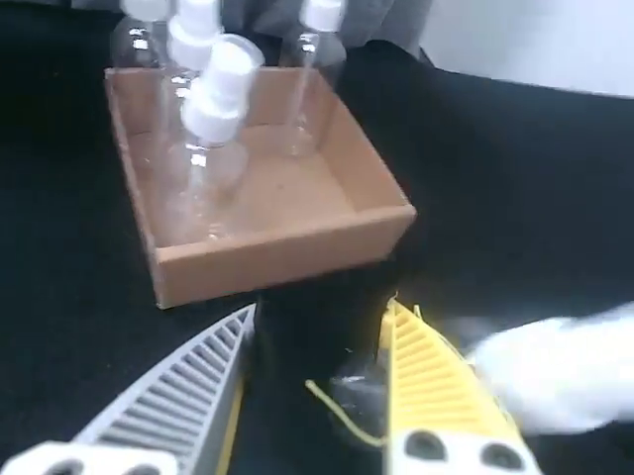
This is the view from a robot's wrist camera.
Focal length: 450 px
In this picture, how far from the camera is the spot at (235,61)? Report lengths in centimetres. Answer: 17.0 cm
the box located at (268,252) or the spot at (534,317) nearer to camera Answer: The box located at (268,252)
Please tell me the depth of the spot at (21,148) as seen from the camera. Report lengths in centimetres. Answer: 30.1 cm
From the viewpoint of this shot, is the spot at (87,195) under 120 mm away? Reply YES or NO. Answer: NO
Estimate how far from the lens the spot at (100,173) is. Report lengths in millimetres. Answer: 304 mm
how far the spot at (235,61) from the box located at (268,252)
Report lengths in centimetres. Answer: 11.2 cm
